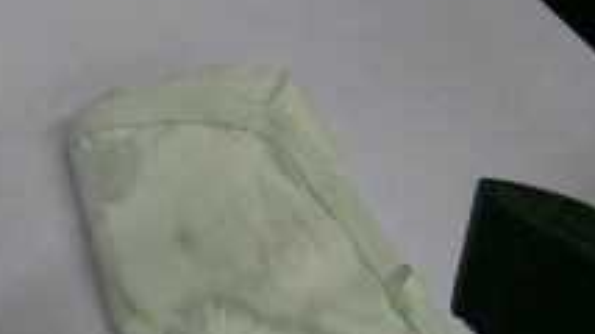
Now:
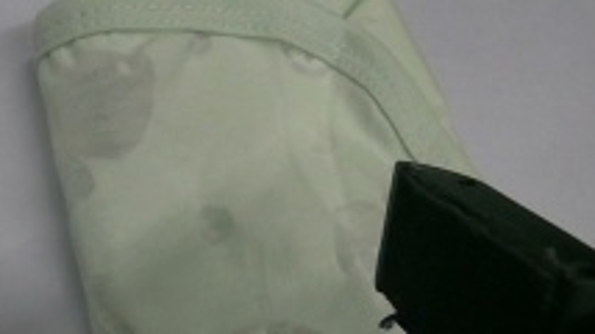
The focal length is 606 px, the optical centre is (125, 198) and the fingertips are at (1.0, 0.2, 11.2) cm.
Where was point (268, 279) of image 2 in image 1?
[215, 271]
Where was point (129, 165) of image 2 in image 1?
[128, 206]
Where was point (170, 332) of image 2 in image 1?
[156, 304]
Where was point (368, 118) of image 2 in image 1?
[283, 167]
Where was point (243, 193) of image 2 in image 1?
[199, 219]
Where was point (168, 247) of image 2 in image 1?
[153, 254]
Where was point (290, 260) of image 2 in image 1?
[228, 259]
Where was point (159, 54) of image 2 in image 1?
[143, 138]
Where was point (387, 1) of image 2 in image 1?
[297, 88]
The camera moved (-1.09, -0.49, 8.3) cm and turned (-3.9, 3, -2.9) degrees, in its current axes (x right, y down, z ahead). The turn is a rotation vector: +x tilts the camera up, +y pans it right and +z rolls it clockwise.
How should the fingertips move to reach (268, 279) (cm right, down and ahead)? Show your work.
Same point in image 1: (215, 271)
Lens distortion: small
With the camera's turn undone = (215, 271) rotated by (3.9, -3, 2.9) degrees = (180, 233)
Disparity in x = 180 - 268 = -88 px
Pixels from centre = 180 - 125 = 55 px
Depth = (focal length · move right - pixels from centre · move ahead) / disparity = (606 · (-1.09) - 55 · 8.3) / (-88) = (-660.54 - 456.5) / (-88) = -1117.04 / (-88) = 12.7 cm
Right of the camera = (x - centre x) · depth / focal length = (268 - 125) · 12.7 / 606 = 3.0 cm
Down from the camera = (y - centre y) · depth / focal length = (279 - 198) · 12.7 / 606 = 1.7 cm
From the fingertips = (right, down, depth) - fingertips = (3.0, 1.7, 12.7) - (1.0, 0.2, 11.2) = (2.0, 1.5, 1.5) cm
Is that point where the fingertips would close? no
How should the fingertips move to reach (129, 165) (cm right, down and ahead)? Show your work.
Same point in image 1: (128, 206)
Lens distortion: small
With the camera's turn undone = (128, 206) rotated by (3.9, -3, 2.9) degrees = (97, 164)
Disparity in x = 97 - 129 = -32 px
Pixels from centre = 97 - 125 = -28 px
Depth = (focal length · move right - pixels from centre · move ahead) / disparity = (606 · (-1.09) - (-28) · 8.3) / (-32) = (-660.54 - (-232.4)) / (-32) = -428.14 / (-32) = 13.4 cm
Right of the camera = (x - centre x) · depth / focal length = (129 - 125) · 13.4 / 606 = 0.1 cm
Down from the camera = (y - centre y) · depth / focal length = (165 - 198) · 13.4 / 606 = -0.7 cm
From the fingertips = (right, down, depth) - fingertips = (0.1, -0.7, 13.4) - (1.0, 0.2, 11.2) = (-0.9, -0.9, 2.2) cm
Is that point where the fingertips would close? no
